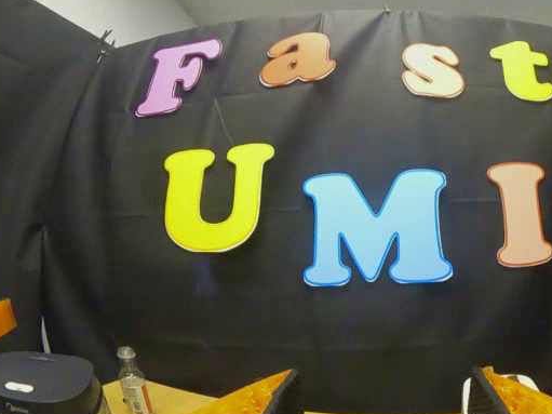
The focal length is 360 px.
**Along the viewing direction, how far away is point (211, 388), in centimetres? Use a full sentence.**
The z-distance from the camera to point (211, 388) is 78.8 cm.

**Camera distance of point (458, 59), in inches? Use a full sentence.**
Relative to the camera, point (458, 59) sits at a depth of 33.6 in.

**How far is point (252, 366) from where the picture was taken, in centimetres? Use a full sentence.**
Measured from the camera, point (252, 366) is 76.6 cm away.

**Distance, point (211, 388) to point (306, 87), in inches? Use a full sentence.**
The distance from point (211, 388) to point (306, 87) is 36.9 in.

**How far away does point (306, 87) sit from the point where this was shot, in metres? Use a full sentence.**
Seen from the camera, point (306, 87) lies at a depth of 0.904 m.

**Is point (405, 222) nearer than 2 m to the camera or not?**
Yes.

